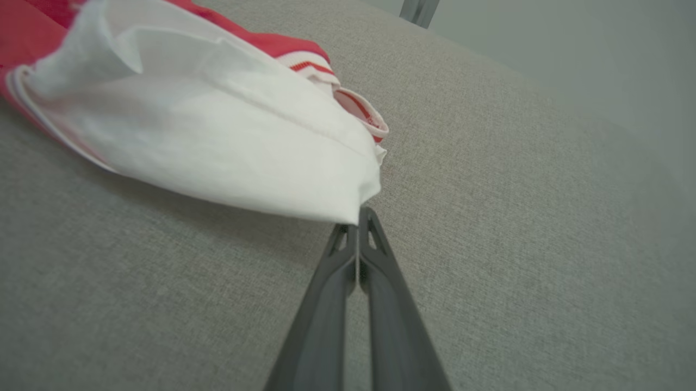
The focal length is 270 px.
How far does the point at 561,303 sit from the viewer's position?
0.517 ft

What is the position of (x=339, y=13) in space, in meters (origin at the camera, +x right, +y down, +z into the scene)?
(-0.009, -0.197, 0.288)

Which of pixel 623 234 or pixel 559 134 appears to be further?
pixel 559 134

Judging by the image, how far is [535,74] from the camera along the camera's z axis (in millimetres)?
624

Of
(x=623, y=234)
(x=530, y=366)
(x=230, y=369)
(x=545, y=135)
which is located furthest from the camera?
(x=545, y=135)

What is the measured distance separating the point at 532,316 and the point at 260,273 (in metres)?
0.151

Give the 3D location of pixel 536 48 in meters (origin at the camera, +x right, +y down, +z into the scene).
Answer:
(0.422, -0.330, 0.589)

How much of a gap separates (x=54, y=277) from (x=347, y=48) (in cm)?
25.6

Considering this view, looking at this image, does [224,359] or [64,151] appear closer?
[224,359]

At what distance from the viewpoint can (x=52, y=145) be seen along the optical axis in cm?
14.3

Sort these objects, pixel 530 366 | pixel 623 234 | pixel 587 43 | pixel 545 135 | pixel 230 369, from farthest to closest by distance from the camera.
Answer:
pixel 587 43 > pixel 545 135 > pixel 623 234 > pixel 530 366 > pixel 230 369

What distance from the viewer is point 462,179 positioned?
7.49 inches

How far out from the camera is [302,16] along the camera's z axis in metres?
0.262

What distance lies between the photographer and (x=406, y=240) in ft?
0.513

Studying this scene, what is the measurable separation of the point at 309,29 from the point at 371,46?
0.061m

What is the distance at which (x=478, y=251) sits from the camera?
163mm

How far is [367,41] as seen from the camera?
0.872 feet

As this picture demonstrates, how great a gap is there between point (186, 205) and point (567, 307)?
225 millimetres

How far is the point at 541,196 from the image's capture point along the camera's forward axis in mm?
201

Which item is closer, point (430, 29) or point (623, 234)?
point (623, 234)

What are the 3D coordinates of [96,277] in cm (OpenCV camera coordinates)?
(-11.7, 3.8, 12.1)

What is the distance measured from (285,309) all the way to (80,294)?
0.094m

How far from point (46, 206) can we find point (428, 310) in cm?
20.2
